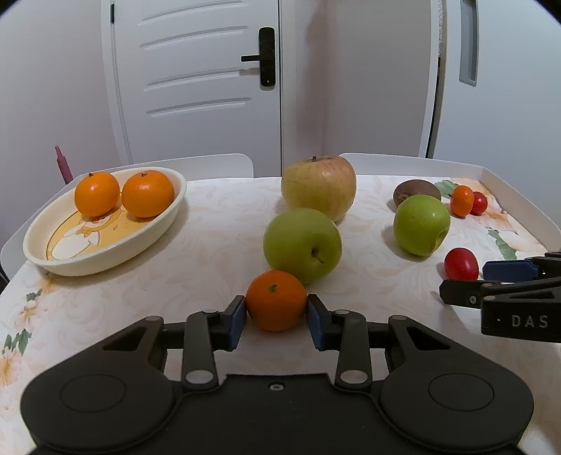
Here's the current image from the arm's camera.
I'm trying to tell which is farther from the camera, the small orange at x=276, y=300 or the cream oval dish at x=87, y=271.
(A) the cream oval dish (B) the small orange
A
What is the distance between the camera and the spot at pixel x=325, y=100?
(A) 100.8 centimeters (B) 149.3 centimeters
A
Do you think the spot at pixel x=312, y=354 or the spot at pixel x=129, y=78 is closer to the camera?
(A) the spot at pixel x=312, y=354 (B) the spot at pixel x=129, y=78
A
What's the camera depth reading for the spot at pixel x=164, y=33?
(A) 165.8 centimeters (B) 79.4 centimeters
B
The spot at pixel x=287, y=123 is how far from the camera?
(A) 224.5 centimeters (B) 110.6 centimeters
B
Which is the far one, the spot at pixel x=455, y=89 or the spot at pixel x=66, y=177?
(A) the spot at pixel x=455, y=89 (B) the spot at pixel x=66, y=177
B
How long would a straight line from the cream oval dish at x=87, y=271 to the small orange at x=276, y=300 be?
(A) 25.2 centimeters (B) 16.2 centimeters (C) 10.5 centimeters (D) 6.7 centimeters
B
